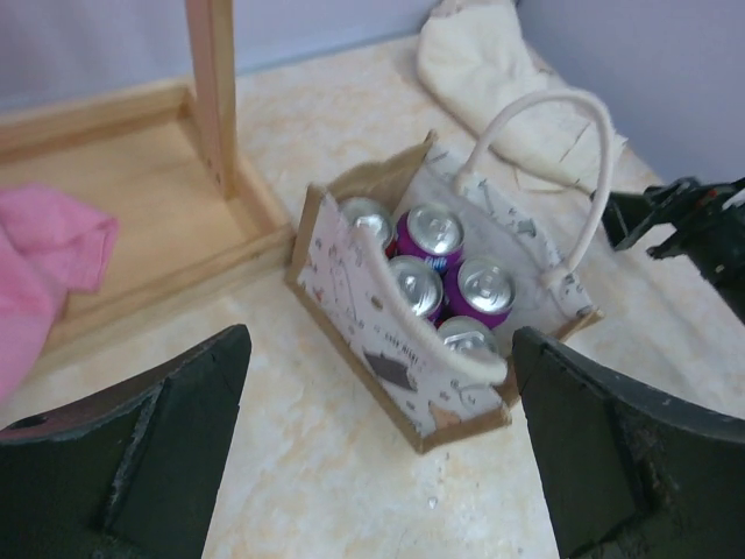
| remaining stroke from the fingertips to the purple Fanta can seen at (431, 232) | 20.6 cm. |
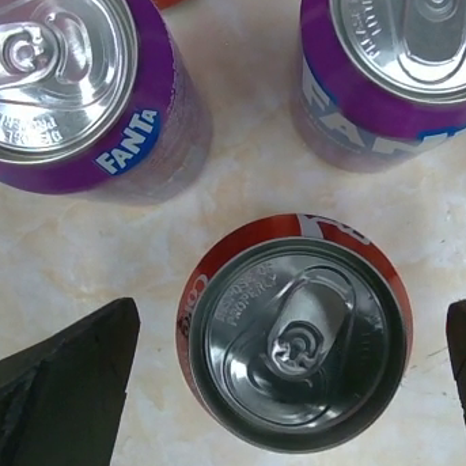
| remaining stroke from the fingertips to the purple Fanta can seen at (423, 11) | 4.6 cm. |
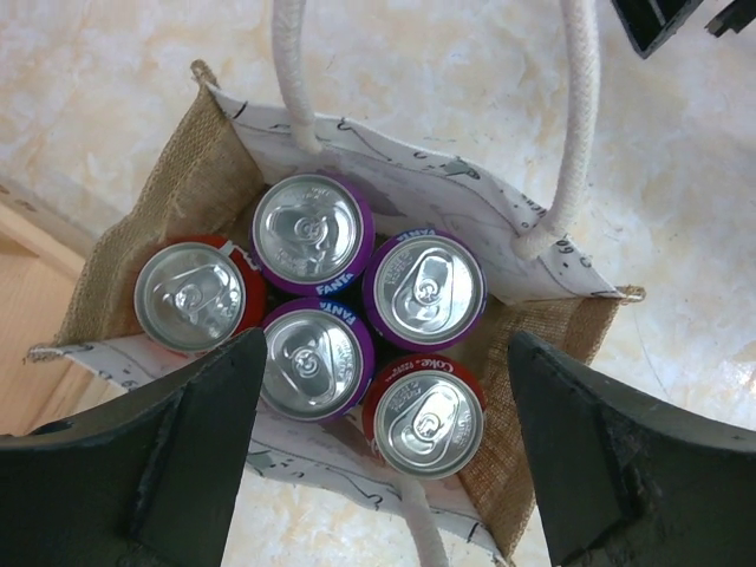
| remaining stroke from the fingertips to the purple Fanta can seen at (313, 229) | 8.4 cm. |
